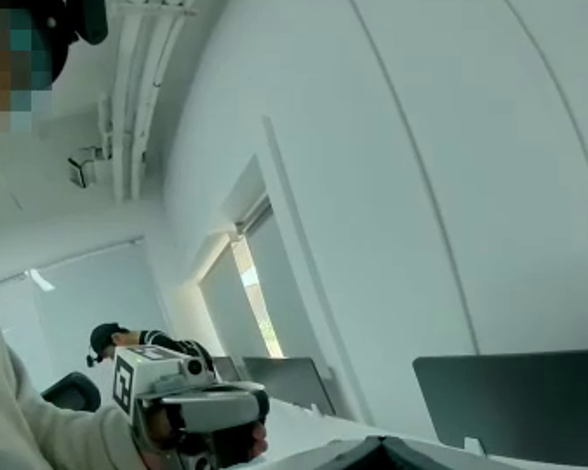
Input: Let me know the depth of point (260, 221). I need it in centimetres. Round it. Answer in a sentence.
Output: The z-distance from the camera to point (260, 221) is 147 centimetres.
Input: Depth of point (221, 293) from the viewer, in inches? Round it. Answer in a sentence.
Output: Along the camera's viewing axis, point (221, 293) is 85 inches out.
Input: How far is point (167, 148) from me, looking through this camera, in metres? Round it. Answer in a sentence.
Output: Relative to the camera, point (167, 148) sits at a depth of 2.42 metres.
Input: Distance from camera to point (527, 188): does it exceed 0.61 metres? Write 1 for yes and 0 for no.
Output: 0
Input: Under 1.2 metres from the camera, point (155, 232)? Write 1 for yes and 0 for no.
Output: 0
